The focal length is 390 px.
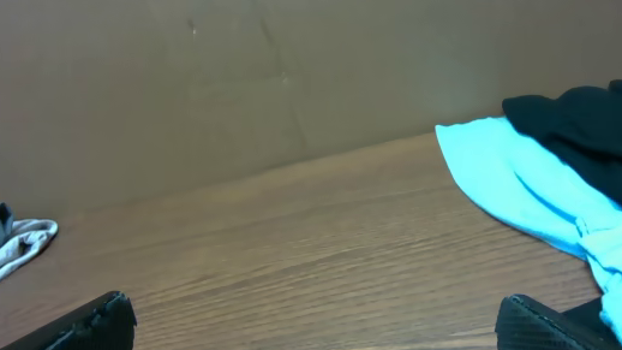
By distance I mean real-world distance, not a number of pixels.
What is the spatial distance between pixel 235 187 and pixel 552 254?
45.3 cm

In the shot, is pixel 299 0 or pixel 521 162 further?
pixel 299 0

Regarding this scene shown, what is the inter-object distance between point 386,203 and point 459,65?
0.832 feet

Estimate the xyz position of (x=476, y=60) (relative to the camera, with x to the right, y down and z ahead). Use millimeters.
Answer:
(241, -166, 562)

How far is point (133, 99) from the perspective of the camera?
0.615m

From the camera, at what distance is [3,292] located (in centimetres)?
54.8

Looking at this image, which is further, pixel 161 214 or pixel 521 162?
pixel 161 214

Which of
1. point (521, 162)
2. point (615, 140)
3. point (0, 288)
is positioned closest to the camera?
point (615, 140)

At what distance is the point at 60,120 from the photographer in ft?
2.101

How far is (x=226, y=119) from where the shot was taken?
24.64 inches

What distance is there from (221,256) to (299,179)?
0.590 feet

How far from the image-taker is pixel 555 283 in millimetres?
300

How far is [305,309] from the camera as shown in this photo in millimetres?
354

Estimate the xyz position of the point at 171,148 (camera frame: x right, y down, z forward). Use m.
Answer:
(-0.235, -0.044, 0.656)

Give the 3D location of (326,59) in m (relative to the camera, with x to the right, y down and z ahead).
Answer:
(0.022, -0.170, 0.574)

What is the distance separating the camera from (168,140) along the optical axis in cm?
64.8

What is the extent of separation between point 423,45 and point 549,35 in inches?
6.91

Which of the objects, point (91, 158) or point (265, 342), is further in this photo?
point (91, 158)

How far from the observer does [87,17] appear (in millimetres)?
557

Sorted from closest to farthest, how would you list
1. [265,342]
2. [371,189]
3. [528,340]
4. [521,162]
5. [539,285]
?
[528,340] < [539,285] < [265,342] < [521,162] < [371,189]

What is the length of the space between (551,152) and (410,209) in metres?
0.172

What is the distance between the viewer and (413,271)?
1.171 ft

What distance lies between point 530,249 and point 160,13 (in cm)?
54.5
